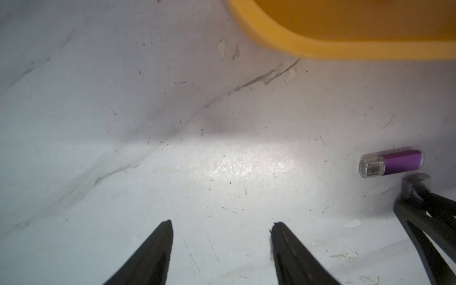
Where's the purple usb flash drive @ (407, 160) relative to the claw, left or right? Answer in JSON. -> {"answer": "right"}
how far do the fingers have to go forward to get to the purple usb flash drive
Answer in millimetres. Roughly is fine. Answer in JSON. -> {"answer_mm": 54}
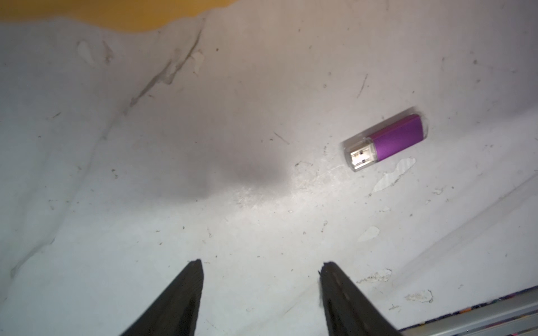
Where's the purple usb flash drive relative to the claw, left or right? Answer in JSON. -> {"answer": "right"}
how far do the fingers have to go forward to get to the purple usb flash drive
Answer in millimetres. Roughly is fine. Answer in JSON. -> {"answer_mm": 48}
